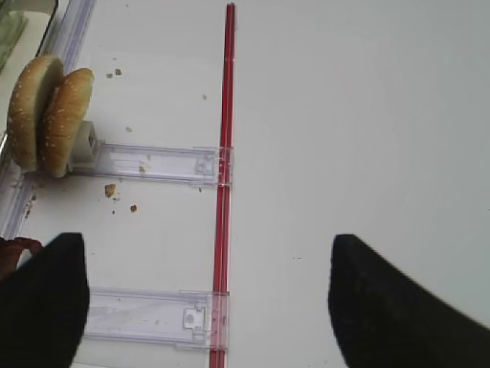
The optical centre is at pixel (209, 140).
If the camera's axes are x forward, y left, z up, what are the coordinates of the bun halves relative to the camera, in cm? -> (33.8, 11.6, 1.3)
